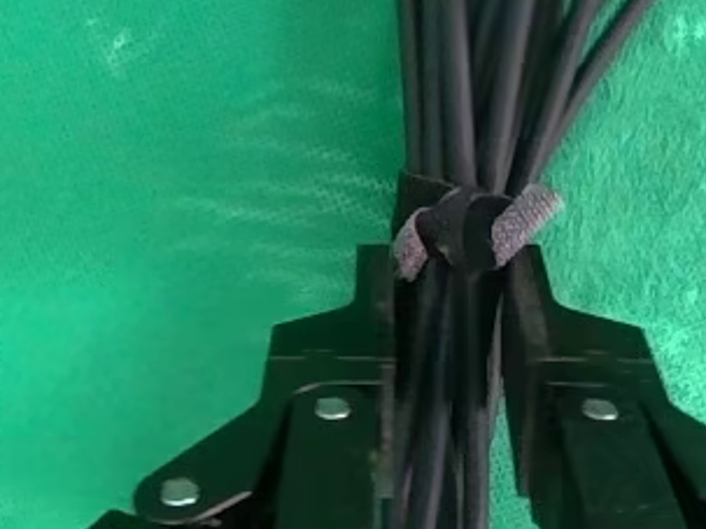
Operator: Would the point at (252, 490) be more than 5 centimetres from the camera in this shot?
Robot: yep
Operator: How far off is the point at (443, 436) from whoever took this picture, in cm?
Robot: 16.3 centimetres.
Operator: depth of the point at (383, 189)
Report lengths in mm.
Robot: It's about 180 millimetres away.
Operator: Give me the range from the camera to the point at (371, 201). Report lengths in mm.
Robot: 181 millimetres.
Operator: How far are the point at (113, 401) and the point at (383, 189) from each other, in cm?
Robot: They're about 6.5 centimetres apart.
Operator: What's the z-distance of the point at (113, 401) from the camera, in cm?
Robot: Maybe 19.2 centimetres.
